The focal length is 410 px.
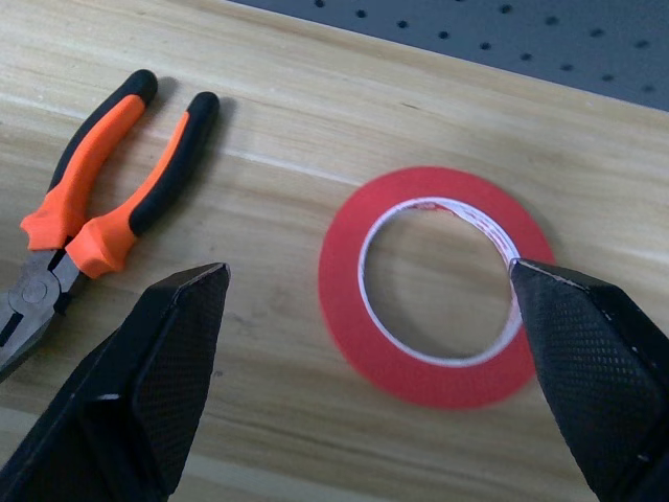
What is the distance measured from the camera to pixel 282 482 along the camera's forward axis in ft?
0.543

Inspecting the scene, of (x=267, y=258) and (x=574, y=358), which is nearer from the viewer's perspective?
(x=574, y=358)

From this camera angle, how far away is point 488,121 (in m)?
0.237

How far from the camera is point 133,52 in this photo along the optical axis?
23.2cm

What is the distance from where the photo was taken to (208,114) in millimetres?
203

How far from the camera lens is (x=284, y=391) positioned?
17.6 centimetres

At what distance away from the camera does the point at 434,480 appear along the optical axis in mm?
170

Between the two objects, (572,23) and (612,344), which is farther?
(572,23)

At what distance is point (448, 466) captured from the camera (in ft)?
0.563

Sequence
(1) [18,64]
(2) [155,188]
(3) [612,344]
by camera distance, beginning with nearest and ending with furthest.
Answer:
(3) [612,344] → (2) [155,188] → (1) [18,64]

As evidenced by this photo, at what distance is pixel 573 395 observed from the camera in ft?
0.248

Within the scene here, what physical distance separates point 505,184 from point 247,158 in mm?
140

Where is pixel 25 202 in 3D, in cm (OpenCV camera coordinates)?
(-14.3, -2.4, 19.3)

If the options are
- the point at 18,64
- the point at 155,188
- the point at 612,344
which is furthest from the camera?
the point at 18,64

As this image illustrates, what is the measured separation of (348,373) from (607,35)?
23.8cm

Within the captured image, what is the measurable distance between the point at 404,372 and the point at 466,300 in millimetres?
50

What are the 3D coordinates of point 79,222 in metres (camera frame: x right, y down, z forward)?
(-0.107, -0.013, 0.177)

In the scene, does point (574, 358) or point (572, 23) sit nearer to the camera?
point (574, 358)

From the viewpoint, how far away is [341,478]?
0.168 m

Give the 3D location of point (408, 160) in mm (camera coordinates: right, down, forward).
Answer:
(44, -50, 223)

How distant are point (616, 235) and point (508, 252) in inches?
2.82

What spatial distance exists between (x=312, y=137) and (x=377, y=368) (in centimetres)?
12.5

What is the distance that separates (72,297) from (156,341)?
12.6 cm
